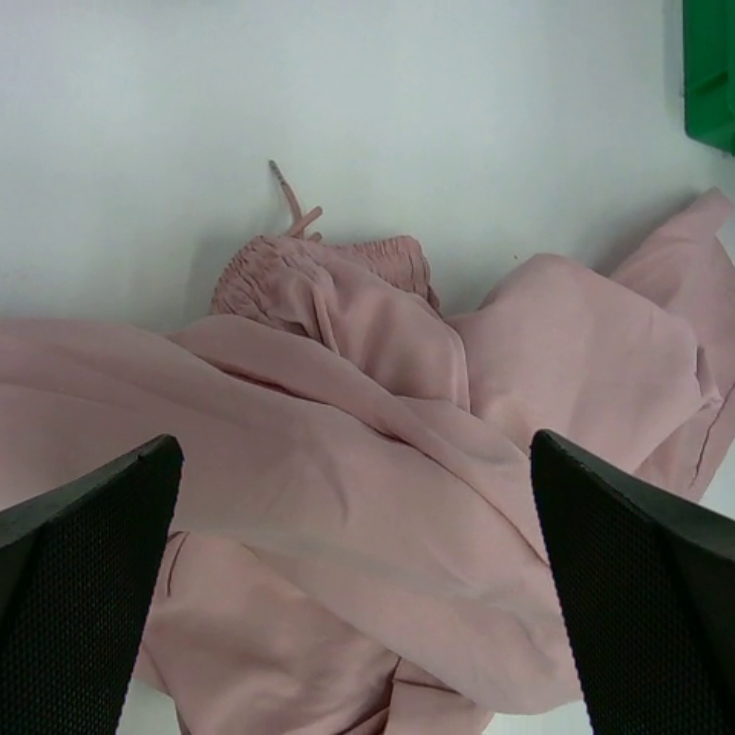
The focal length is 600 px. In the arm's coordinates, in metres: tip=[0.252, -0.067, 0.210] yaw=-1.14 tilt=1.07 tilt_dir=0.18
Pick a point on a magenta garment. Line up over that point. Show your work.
Magenta garment: at (356, 585)
Going straight down, the gripper lands at: (266, 447)
Gap right in the picture ≈ 0.055 m
Gap up in the picture ≈ -0.063 m
Picture right, in the arm's axes = (cos(yaw), sin(yaw)) = (cos(-1.14), sin(-1.14)) = (0.418, -0.909)
Picture up, in the arm's axes = (-sin(yaw), cos(yaw)) = (0.909, 0.418)
Move = gap right × picture right + gap up × picture up = 0.055 × (0.418, -0.909) + (-0.063) × (0.909, 0.418) = (-0.034, -0.076) m
Target = tip + move = (0.252, -0.067) + (-0.034, -0.076) = (0.218, -0.143) m
Distance to move = √((-0.034)² + (-0.076)²) = 0.083 m
Lined up before moving (within 0.02 m)? 0.083 ≥ 0.02, so no
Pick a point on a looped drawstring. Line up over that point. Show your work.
Looped drawstring: at (302, 221)
Going straight down, the gripper lands at: (266, 447)
Gap right in the picture ≈ 0.052 m
Gap up in the picture ≈ 0.136 m
Picture right, in the arm's axes = (cos(yaw), sin(yaw)) = (cos(-1.14), sin(-1.14)) = (0.418, -0.909)
Picture up, in the arm's axes = (-sin(yaw), cos(yaw)) = (0.909, 0.418)
Move = gap right × picture right + gap up × picture up = 0.052 × (0.418, -0.909) + 0.136 × (0.909, 0.418) = (0.145, 0.010) m
Target = tip + move = (0.252, -0.067) + (0.145, 0.010) = (0.397, -0.057) m
Distance to move = √(0.145² + 0.010²) = 0.145 m
Lined up before moving (within 0.02 m)? 0.145 ≥ 0.02, so no
